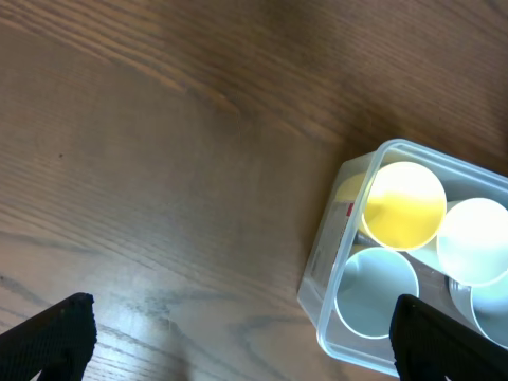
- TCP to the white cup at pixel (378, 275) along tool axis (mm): 183
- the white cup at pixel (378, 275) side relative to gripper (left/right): right
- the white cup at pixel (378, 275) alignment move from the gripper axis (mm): right: 131; down: 139
